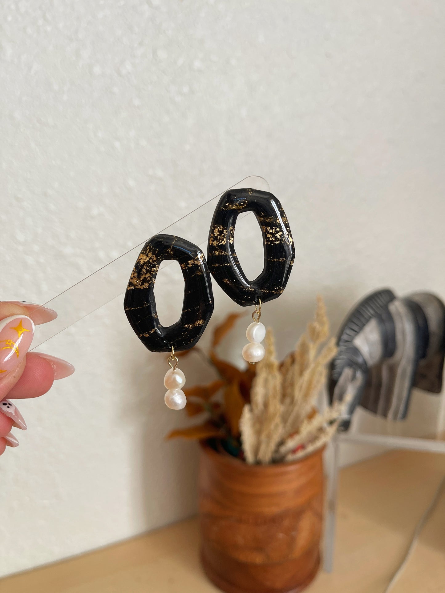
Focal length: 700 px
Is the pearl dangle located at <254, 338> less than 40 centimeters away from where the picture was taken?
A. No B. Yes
B.
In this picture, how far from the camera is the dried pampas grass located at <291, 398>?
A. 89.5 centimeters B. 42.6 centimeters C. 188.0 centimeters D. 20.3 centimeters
B.
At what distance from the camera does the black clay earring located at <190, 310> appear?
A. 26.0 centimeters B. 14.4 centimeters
A.
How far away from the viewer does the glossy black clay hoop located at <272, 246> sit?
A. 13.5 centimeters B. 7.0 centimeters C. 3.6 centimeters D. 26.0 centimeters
D.
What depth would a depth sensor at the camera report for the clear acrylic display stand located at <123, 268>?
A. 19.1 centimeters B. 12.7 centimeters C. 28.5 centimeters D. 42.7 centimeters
C.
